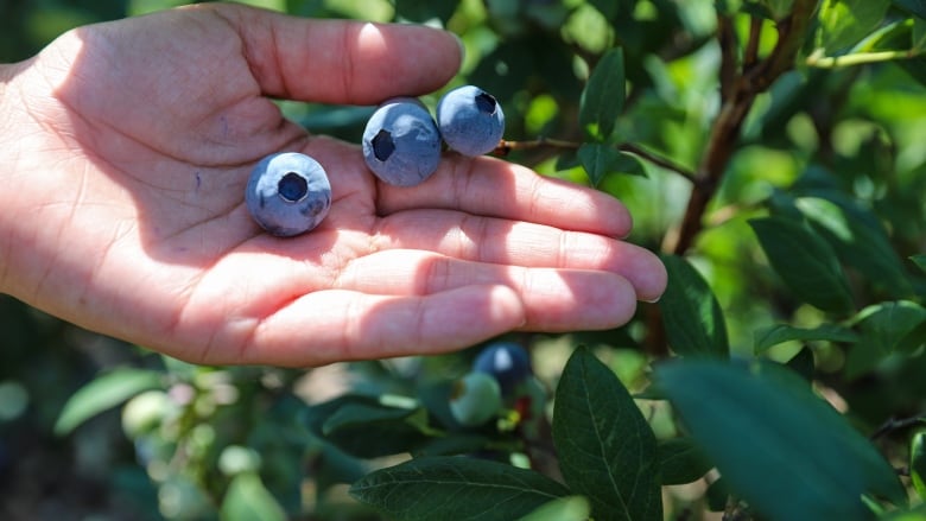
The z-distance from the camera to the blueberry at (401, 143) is 36.8 centimetres.
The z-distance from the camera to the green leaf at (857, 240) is 38.0 centimetres.
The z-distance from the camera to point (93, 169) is 38.0 centimetres.
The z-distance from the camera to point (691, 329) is 34.6 centimetres.
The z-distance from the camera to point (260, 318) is 34.4 centimetres.
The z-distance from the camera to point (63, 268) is 35.9 centimetres.
